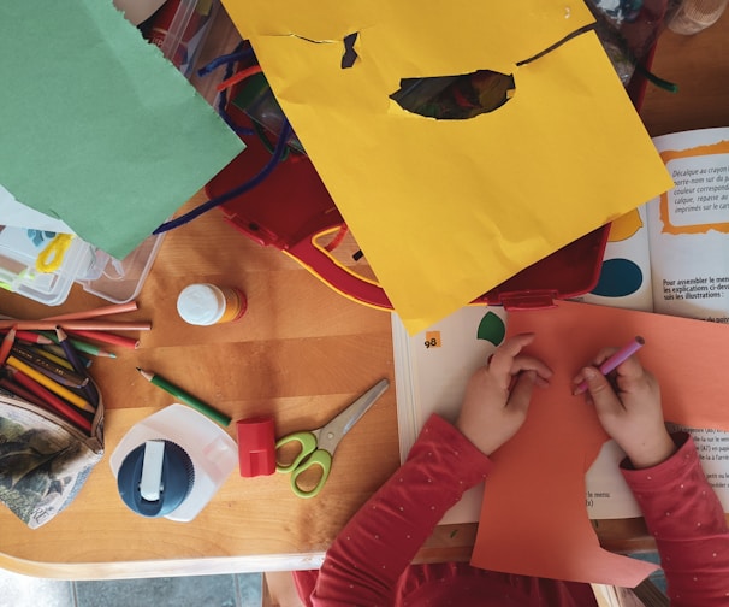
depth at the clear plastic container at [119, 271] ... 31 in
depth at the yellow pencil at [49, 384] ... 31 in
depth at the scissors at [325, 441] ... 31 in
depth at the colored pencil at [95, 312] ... 32 in
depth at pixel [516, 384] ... 31 in
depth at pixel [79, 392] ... 31 in
